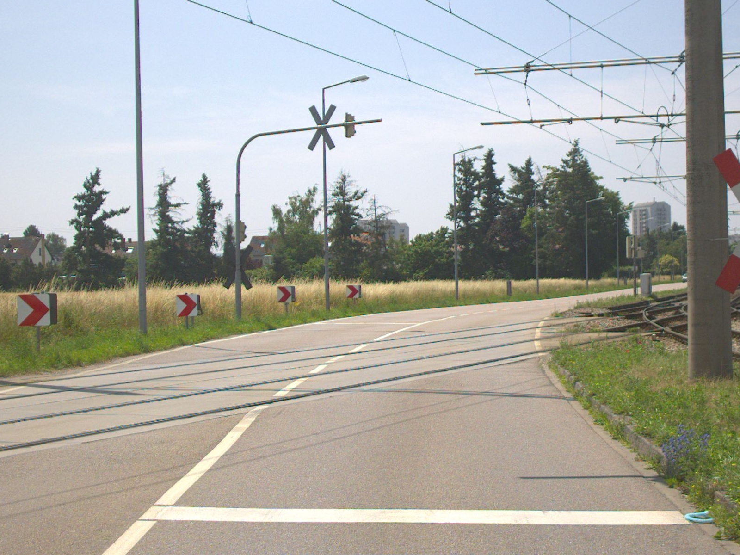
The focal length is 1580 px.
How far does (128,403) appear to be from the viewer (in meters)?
17.4

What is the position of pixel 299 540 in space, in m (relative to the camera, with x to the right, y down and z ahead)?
(-0.39, 1.46, 8.84)

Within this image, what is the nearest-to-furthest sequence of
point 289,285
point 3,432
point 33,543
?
1. point 33,543
2. point 3,432
3. point 289,285

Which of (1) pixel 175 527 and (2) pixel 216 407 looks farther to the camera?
(2) pixel 216 407

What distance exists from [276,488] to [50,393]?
9.23m

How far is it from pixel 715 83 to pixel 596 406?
12.1 ft

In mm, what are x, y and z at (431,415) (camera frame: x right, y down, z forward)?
(605, 1342, 15582)

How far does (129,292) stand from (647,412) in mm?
24661

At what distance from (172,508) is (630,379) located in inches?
355

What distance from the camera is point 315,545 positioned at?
862 centimetres

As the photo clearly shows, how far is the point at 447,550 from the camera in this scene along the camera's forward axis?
27.7ft

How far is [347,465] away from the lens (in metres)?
11.8

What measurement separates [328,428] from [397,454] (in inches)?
73.7

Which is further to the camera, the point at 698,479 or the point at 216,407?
the point at 216,407

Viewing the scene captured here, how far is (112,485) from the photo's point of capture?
1074cm

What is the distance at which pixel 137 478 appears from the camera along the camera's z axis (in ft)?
36.2

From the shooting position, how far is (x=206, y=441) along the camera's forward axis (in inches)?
519

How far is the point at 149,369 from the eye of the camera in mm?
23754

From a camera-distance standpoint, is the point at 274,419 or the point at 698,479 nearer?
the point at 698,479

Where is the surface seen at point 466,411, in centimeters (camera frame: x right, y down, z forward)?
(97, 134, 1600)

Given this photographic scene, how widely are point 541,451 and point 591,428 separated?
1796mm

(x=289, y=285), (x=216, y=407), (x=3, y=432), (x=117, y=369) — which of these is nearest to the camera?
(x=3, y=432)

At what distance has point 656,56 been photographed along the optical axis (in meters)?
44.6
